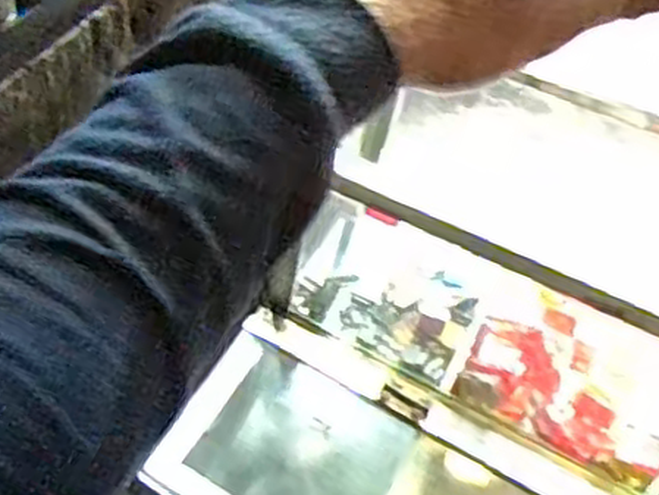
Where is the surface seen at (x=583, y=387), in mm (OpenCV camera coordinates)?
(123, 71, 463)

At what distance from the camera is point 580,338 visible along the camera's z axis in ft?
1.607

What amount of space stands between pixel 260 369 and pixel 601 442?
0.166 meters

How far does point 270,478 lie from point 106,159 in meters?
0.282

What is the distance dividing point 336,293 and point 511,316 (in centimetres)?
9.2

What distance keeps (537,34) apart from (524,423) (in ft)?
0.713

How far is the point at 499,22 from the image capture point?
0.293 meters

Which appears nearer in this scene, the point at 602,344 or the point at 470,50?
the point at 470,50

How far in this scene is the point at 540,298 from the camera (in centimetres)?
49.8

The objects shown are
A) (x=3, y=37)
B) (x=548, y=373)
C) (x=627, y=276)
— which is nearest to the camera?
(x=3, y=37)

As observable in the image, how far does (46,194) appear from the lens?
0.228 metres

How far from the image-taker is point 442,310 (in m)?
0.476

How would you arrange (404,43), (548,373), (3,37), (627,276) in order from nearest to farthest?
(404,43), (3,37), (548,373), (627,276)

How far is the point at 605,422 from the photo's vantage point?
1.494 feet

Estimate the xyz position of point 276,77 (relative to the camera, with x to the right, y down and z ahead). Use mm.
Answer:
(-17, -51, 256)

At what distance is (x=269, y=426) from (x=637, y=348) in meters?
0.196

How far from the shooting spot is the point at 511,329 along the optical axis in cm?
47.7

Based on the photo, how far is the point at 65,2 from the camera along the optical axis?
35.2 centimetres

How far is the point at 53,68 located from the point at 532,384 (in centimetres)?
28.4

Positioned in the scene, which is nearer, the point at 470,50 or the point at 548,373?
the point at 470,50

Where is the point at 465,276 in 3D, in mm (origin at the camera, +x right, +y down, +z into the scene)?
(72, 17, 497)

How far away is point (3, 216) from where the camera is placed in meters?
0.228
